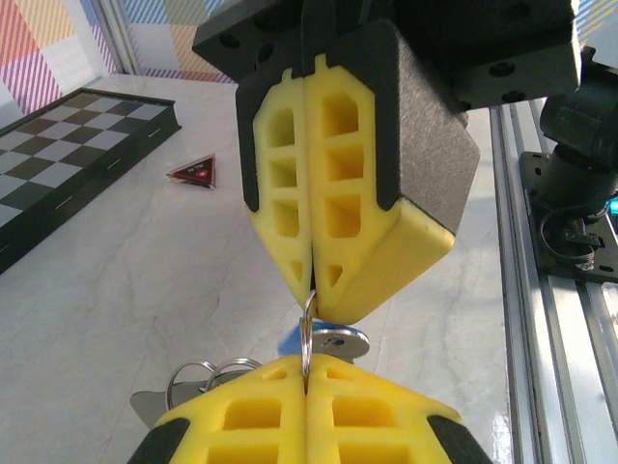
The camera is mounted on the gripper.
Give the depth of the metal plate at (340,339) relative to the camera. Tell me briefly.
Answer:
The depth at the metal plate at (340,339) is 4.4 inches.
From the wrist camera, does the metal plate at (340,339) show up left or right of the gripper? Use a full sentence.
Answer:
The metal plate at (340,339) is positioned to the gripper's right.
